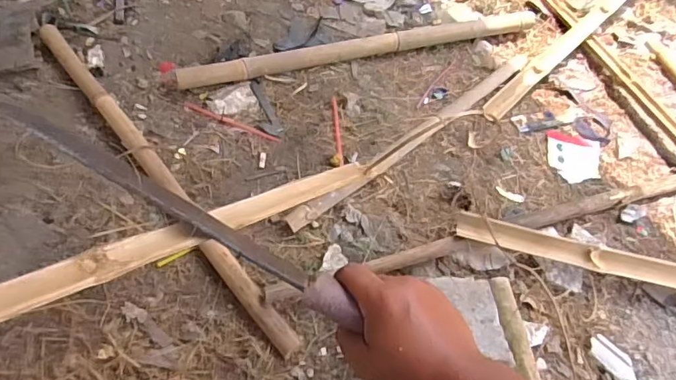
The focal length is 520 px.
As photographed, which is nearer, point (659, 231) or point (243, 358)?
point (243, 358)

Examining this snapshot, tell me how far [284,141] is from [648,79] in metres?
0.974

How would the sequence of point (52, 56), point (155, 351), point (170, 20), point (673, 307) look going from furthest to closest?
point (170, 20) → point (52, 56) → point (673, 307) → point (155, 351)

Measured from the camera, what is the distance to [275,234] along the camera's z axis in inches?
36.60

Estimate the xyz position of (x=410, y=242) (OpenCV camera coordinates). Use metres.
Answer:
(0.131, 0.094, 0.954)

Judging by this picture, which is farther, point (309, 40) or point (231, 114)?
point (309, 40)

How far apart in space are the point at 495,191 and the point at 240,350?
55.7 cm

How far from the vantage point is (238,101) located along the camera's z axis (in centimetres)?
111.7

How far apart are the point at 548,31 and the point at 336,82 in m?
0.645

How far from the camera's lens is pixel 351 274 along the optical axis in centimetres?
41.6

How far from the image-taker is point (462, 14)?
1381 mm

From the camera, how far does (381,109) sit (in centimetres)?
112.4

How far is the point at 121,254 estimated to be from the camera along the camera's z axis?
363 mm

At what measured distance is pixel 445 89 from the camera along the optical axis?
3.939ft

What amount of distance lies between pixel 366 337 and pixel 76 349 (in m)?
0.554

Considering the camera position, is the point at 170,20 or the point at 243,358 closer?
the point at 243,358

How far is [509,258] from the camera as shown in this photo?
90.9 centimetres

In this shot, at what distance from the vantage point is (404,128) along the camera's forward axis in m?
1.100

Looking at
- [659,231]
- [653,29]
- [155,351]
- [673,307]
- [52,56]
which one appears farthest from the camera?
[653,29]

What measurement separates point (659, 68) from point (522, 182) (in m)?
0.628

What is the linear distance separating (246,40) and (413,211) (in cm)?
58.3

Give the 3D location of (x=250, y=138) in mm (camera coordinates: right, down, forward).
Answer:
(-183, -108, 1068)

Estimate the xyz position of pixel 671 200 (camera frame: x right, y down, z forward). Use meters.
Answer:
(0.671, 0.020, 1.060)
